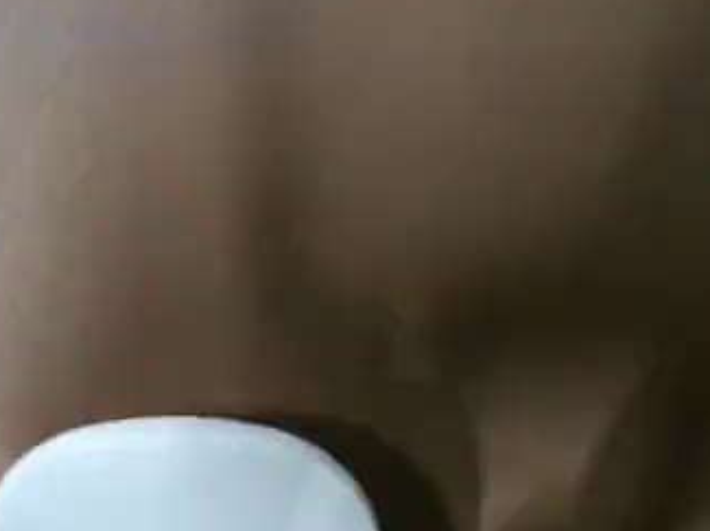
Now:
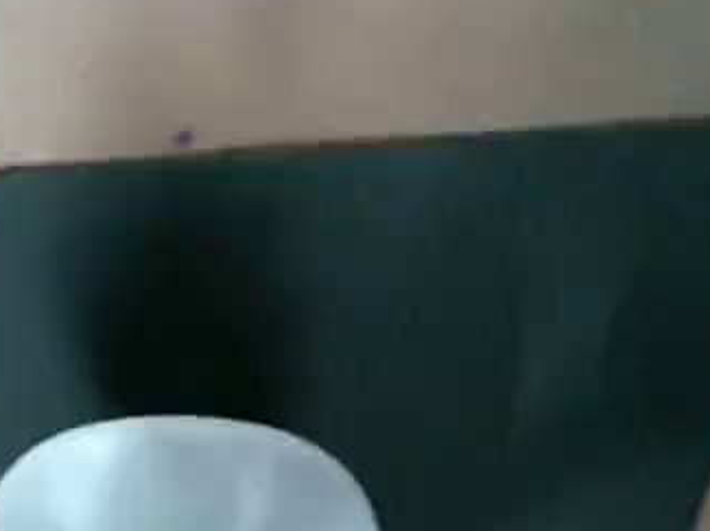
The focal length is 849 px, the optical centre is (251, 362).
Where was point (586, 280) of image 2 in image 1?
out of view
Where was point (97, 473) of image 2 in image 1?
moved
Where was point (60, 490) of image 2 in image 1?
moved
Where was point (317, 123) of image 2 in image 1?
out of view
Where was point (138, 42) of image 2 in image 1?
out of view
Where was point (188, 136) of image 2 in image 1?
out of view
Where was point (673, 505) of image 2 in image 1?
out of view
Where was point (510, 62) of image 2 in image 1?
out of view
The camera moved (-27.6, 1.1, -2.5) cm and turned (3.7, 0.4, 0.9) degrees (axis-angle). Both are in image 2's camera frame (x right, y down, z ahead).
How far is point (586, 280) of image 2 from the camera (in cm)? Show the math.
Match in image 1: out of view, so can't triangulate
Depth ≈ 13.1 cm
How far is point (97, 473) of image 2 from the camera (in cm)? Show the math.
Match in image 1: it moved, so can't triangulate
Depth ≈ 11.2 cm
